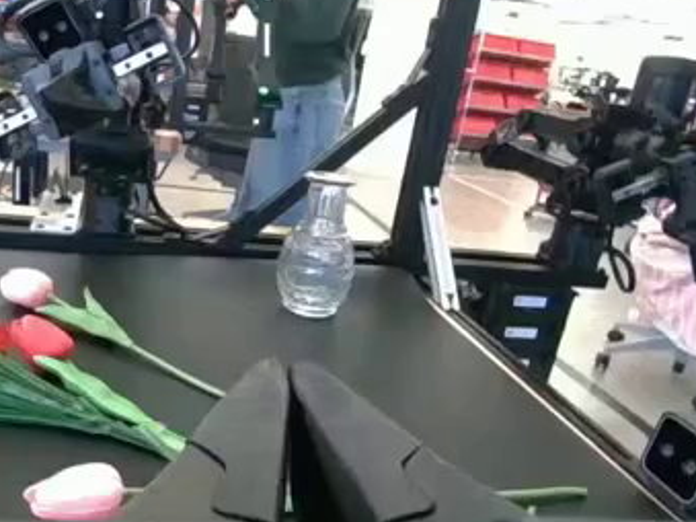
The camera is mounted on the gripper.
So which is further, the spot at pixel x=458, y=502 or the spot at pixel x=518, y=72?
Comparing how far the spot at pixel x=458, y=502 and the spot at pixel x=518, y=72 are from the camera, the farther is the spot at pixel x=518, y=72.
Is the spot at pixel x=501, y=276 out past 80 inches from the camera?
no
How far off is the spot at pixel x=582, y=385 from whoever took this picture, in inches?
From the lens, the spot at pixel x=582, y=385 is about 107.9 inches away.
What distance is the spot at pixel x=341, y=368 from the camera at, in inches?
The spot at pixel x=341, y=368 is at a depth of 21.5 inches.
